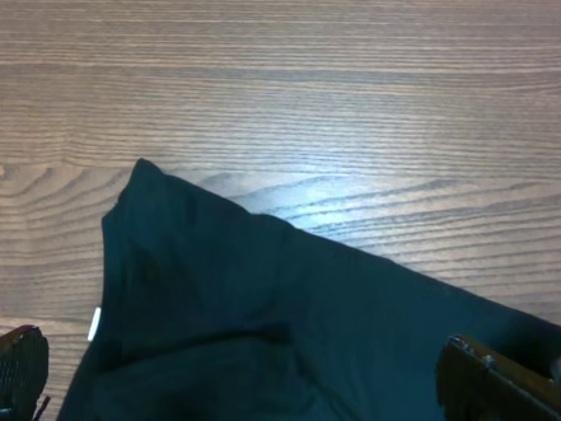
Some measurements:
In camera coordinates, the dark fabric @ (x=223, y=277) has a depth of 32.1 cm.
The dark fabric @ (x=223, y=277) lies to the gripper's left.
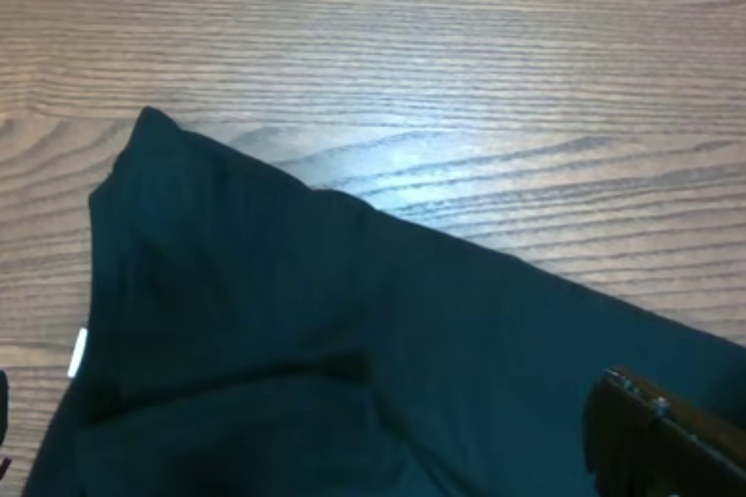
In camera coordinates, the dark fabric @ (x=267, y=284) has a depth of 31.8 cm.
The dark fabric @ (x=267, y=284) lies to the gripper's left.
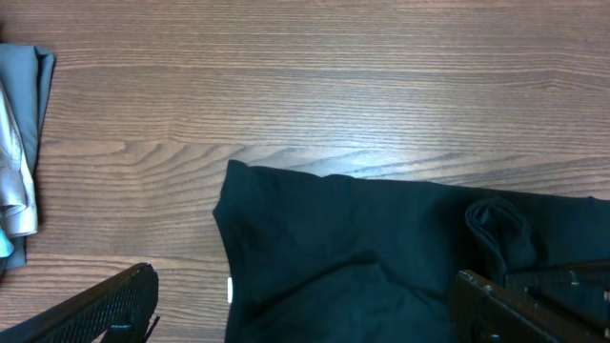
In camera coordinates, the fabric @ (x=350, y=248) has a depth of 31.8 cm.
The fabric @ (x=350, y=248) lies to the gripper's right.
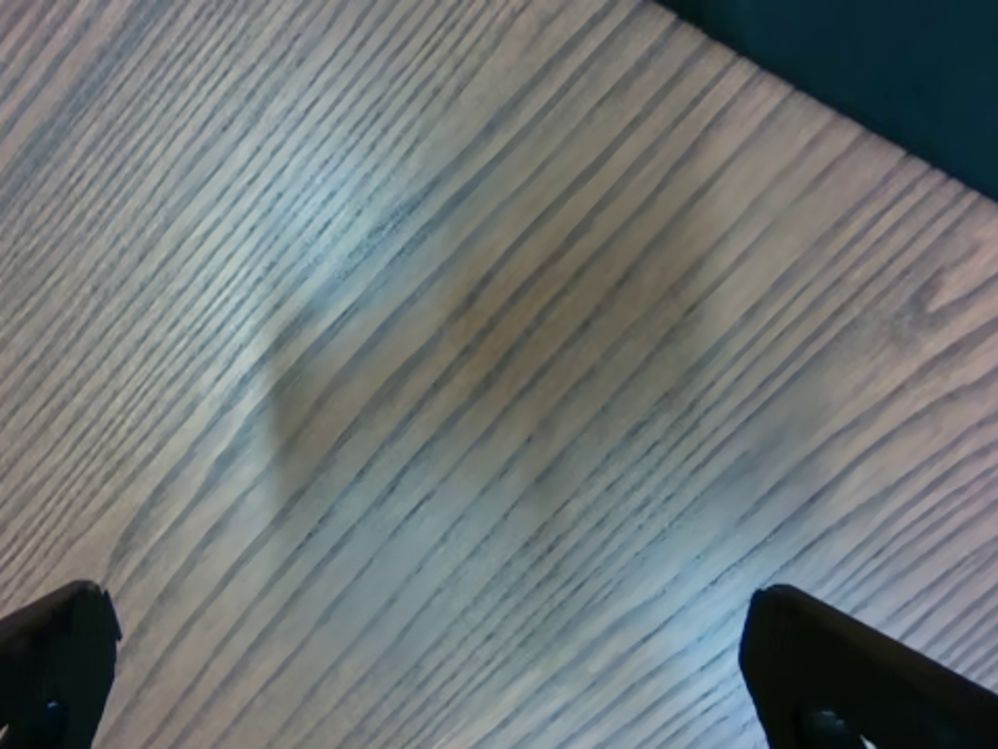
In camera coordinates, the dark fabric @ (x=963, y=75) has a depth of 16.8 cm.
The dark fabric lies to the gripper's right.
